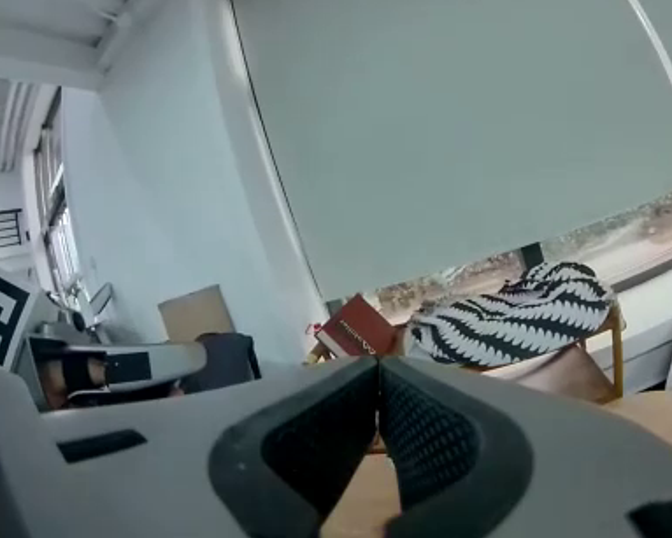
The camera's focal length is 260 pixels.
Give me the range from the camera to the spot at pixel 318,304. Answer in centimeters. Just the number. 123.1
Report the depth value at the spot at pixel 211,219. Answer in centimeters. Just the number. 112.9
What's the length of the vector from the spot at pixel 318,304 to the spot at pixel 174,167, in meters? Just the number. 0.961
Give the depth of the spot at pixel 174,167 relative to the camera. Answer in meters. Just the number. 1.170
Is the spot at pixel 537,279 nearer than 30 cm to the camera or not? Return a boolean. False
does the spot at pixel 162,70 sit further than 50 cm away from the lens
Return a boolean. True
